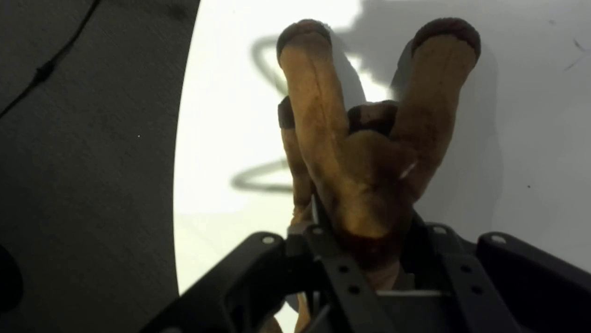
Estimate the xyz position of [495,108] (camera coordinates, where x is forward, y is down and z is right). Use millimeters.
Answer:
(182, -31, 106)

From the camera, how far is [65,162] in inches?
47.02

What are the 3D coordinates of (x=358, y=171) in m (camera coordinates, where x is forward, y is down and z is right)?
(0.119, 0.002, 0.022)

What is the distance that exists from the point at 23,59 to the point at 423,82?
1430 mm

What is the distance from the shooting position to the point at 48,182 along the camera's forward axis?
48.45 inches

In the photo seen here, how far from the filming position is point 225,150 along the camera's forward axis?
0.225m

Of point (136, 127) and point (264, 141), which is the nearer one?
point (264, 141)

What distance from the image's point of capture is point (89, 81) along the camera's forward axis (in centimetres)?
110.9

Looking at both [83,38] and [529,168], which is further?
[83,38]

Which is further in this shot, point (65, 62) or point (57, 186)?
point (57, 186)

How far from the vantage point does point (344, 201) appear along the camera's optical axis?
12.0 centimetres

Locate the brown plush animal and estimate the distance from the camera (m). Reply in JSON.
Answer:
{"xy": [372, 168], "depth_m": 0.119}

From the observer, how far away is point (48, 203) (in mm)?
1250

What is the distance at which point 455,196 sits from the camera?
197 mm

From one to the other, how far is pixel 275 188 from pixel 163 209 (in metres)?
1.026

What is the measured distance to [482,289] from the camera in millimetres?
88

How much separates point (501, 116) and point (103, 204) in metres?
1.289

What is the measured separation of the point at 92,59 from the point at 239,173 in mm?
1107
